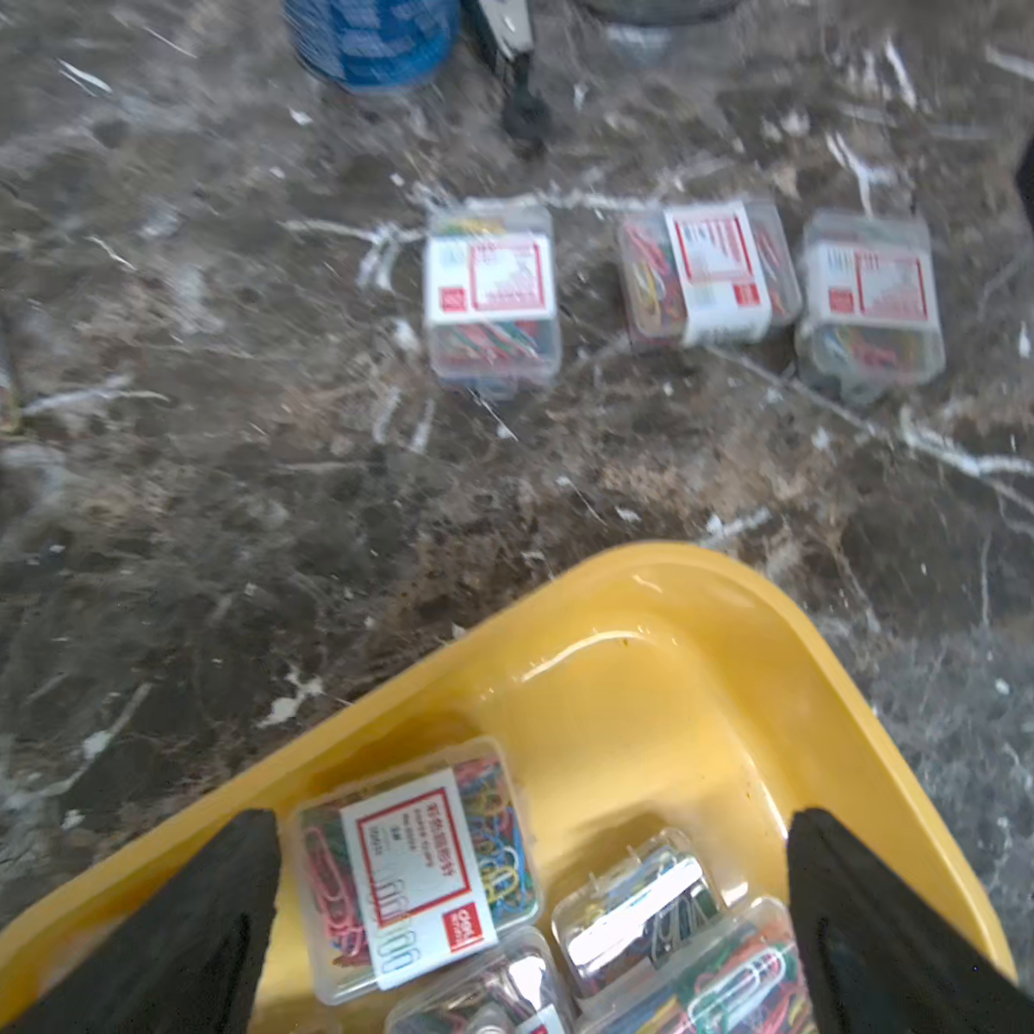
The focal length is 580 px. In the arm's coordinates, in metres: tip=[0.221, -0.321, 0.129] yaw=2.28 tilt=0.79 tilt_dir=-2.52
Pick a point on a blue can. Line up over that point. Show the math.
Blue can: at (376, 45)
Spot straight below the gripper: (502, 781)
Gap right in the picture ≈ -0.060 m
Gap up in the picture ≈ 0.288 m
Picture right, in the arm's axes = (cos(yaw), sin(yaw)) = (cos(2.28), sin(2.28)) = (-0.651, 0.759)
Picture up, in the arm's axes = (-sin(yaw), cos(yaw)) = (-0.759, -0.651)
Move = gap right × picture right + gap up × picture up = -0.060 × (-0.651, 0.759) + 0.288 × (-0.759, -0.651) = (-0.180, -0.233) m
Goal = tip + move = (0.221, -0.321) + (-0.180, -0.233) = (0.041, -0.554) m
Length of the move = √((-0.180)² + (-0.233)²) = 0.294 m
Lined up before moving (within 0.02 m)? 0.294 ≥ 0.02, so no
